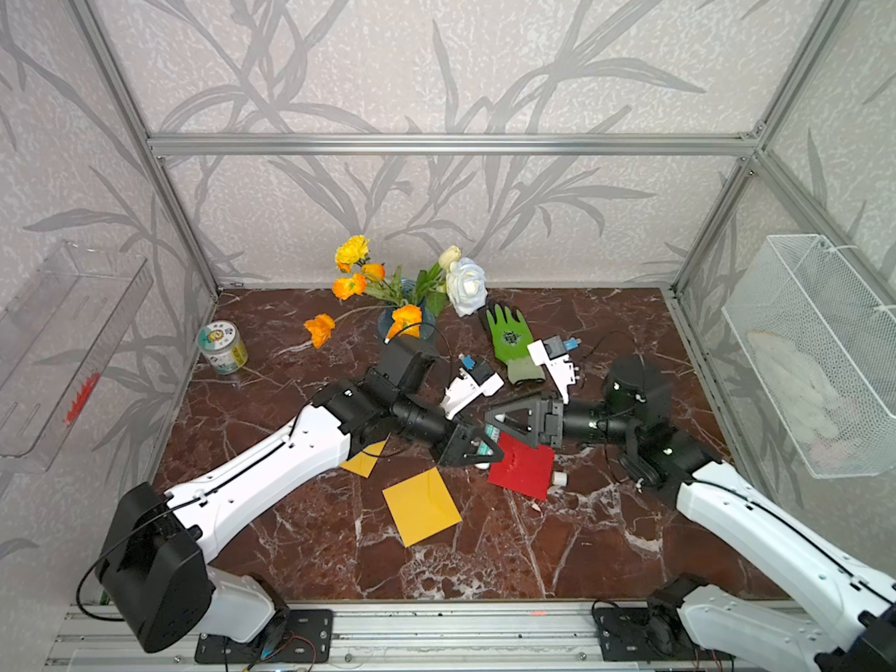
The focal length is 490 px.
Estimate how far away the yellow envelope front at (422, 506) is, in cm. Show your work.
Actual size ≈ 10.7 cm
Opposite edges: (410, 478), (434, 534)
Size in pixels = √((434 − 410)² + (534 − 478)²) = 61 px
Depth = focal length × actual size / size in pixels = 490 × 10.7 / 61 = 86.0 cm
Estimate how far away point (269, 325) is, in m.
1.157
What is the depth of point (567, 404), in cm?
64.7
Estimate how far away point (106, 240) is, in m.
0.877
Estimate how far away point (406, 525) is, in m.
0.863
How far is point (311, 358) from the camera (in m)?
1.096
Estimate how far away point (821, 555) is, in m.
0.451
